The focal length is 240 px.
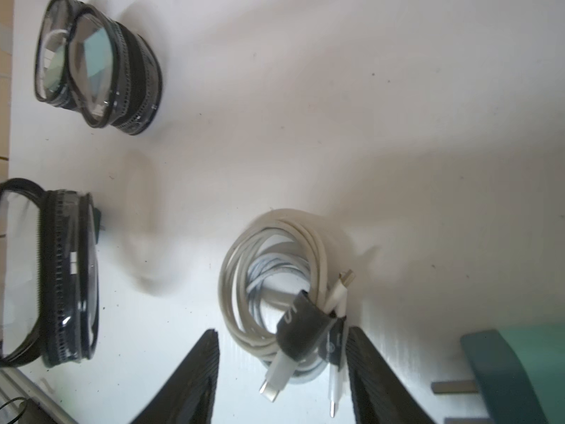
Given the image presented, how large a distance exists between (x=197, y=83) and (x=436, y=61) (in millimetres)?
159

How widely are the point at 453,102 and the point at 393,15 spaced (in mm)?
52

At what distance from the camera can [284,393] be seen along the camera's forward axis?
5.73 inches

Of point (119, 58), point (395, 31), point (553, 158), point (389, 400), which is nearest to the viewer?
point (389, 400)

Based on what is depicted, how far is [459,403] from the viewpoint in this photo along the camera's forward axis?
0.348ft

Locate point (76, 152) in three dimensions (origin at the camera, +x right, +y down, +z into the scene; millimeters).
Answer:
(-246, -67, 277)

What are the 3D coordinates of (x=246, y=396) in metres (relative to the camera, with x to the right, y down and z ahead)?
(-0.024, 0.113, 0.158)

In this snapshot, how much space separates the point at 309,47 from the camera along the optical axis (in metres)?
0.139

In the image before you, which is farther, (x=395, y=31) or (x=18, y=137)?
(x=18, y=137)

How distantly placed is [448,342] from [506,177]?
0.071m

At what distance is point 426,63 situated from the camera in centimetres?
11.2

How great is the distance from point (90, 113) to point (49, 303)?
0.146 metres

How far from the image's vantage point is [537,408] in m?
0.077

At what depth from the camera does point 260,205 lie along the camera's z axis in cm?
15.2

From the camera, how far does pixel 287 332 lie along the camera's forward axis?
10.3 cm

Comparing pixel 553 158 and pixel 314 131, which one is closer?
pixel 553 158

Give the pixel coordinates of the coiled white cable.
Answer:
(275,257)

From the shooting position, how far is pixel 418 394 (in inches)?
4.46
